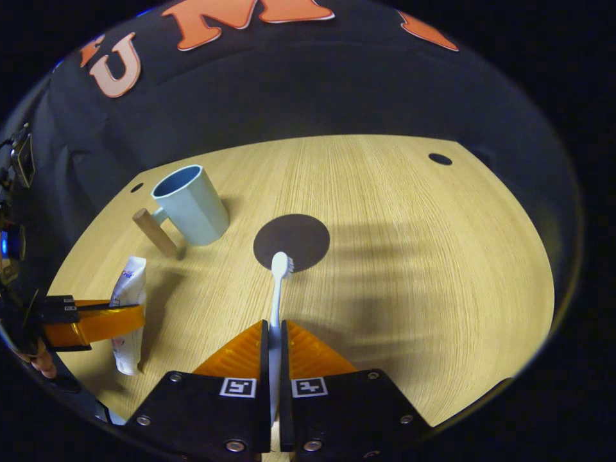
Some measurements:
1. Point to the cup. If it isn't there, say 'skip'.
<191, 205>
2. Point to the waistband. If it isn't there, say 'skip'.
skip
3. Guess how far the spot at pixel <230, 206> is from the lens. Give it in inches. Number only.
13.0
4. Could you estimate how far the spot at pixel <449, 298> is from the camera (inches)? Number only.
6.8
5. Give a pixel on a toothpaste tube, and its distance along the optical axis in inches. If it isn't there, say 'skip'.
<128, 291>, 5.7 in
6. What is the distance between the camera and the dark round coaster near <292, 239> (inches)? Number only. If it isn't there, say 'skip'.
10.2
